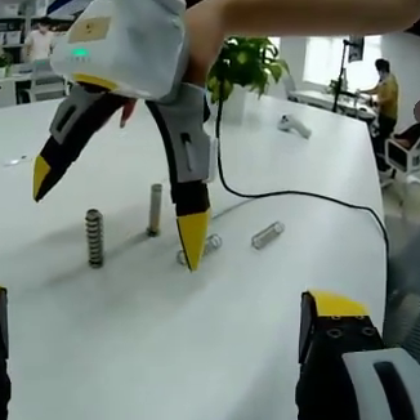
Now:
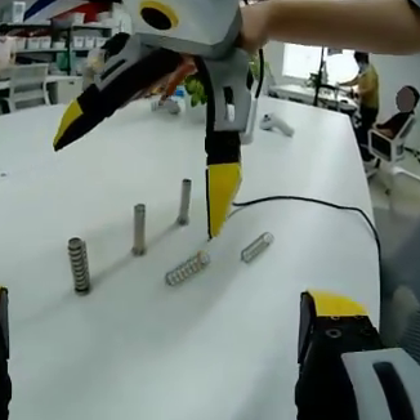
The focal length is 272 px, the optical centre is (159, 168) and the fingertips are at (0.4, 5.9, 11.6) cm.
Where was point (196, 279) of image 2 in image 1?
[207, 262]
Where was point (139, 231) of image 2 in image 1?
[155, 211]
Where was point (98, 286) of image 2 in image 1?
[112, 261]
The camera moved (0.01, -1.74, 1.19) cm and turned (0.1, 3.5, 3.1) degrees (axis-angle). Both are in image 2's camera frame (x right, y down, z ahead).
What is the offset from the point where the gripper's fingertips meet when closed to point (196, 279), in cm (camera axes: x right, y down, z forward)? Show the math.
Same point in image 1: (207, 262)
Lens distortion: too large to triangulate
Estimated depth ≈ 24.9 cm
Right of the camera ≈ 3.6 cm
Down from the camera ≈ 10.8 cm
Offset = (right, down, depth) - fingertips = (3.6, 10.8, 24.9) - (0.4, 5.9, 11.6) = (3.2, 4.9, 13.3) cm
Between the fingers? no
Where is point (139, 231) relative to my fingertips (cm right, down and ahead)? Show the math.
Same point in image 1: (155, 211)
Lens distortion: small
Without the rotation = (155, 211) rotated by (-0.1, -3.5, -3.1) degrees = (141, 212)
Shift in y = 212 - 231 = -19 px
Pixels from centre = 212 - 168 = 44 px
Depth = (focal length * move down - pixels from centre * move ahead) / shift = (272 * (-1.74) - 44 * 1.19) / (-19) = (-473.28 - 52.36) / (-19) = -525.64 / (-19) = 27.7 cm
Right of the camera = (x - centre x) * depth / focal length = (139 - 159) * 27.7 / 272 = -2.0 cm
Down from the camera = (y - centre y) * depth / focal length = (231 - 168) * 27.7 / 272 = 6.4 cm
Offset = (right, down, depth) - fingertips = (-2.0, 6.4, 27.7) - (0.4, 5.9, 11.6) = (-2.4, 0.5, 16.1) cm
Between the fingers? no
